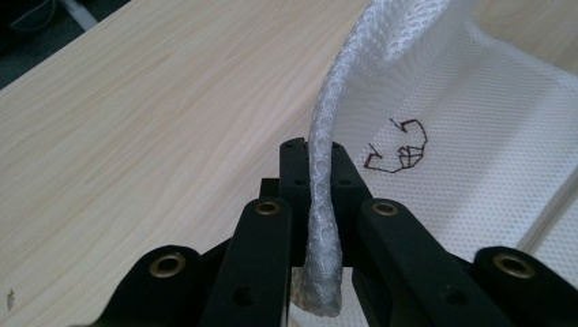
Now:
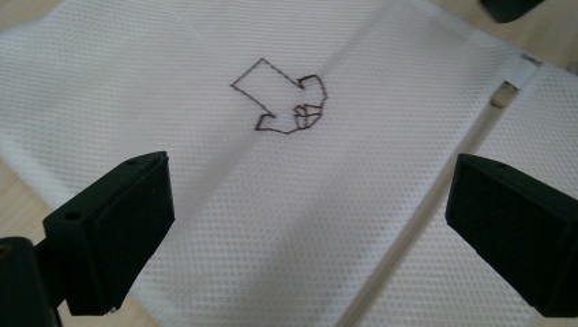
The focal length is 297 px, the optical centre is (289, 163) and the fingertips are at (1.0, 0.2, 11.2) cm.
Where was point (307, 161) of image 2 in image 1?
[411, 197]
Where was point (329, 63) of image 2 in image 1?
[428, 109]
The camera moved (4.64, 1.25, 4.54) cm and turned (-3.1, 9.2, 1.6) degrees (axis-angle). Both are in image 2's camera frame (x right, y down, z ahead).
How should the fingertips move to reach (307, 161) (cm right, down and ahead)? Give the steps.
In image 1: (411, 197)
Lens distortion: small
With the camera's turn undone = (411, 197) rotated by (3.1, -9.2, -1.6) degrees = (359, 177)
Shift in x = 359 − 307 = 52 px
Pixels from centre = 359 − 289 = 70 px
Depth = (focal length × move right − pixels from centre × move ahead) / shift = (297 × 4.64 − 70 × 4.54) / 52 = (1378.08 − 317.8) / 52 = 1060.28 / 52 = 20.4 cm
Right of the camera = (x − centre x) × depth / focal length = (307 − 289) × 20.4 / 297 = 1.2 cm
Down from the camera = (y − centre y) × depth / focal length = (161 − 163) × 20.4 / 297 = -0.1 cm
From the fingertips = (right, down, depth) − fingertips = (1.2, -0.1, 20.4) − (1.0, 0.2, 11.2) = (0.2, -0.3, 9.2) cm
If I closed now, would that point be between the fingertips? no
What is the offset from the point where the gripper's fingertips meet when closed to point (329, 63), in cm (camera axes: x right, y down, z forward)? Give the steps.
In image 1: (428, 109)
Lens distortion: small
With the camera's turn undone = (428, 109) rotated by (3.1, -9.2, -1.6) degrees = (373, 93)
Shift in x = 373 − 329 = 44 px
Pixels from centre = 373 − 289 = 84 px
Depth = (focal length × move right − pixels from centre × move ahead) / shift = (297 × 4.64 − 84 × 4.54) / 44 = (1378.08 − 381.36) / 44 = 996.72 / 44 = 22.7 cm
Right of the camera = (x − centre x) × depth / focal length = (329 − 289) × 22.7 / 297 = 3.1 cm
Down from the camera = (y − centre y) × depth / focal length = (63 − 163) × 22.7 / 297 = -7.6 cm
From the fingertips = (right, down, depth) − fingertips = (3.1, -7.6, 22.7) − (1.0, 0.2, 11.2) = (2.1, -7.8, 11.5) cm
If I closed now, would that point be between the fingertips? no
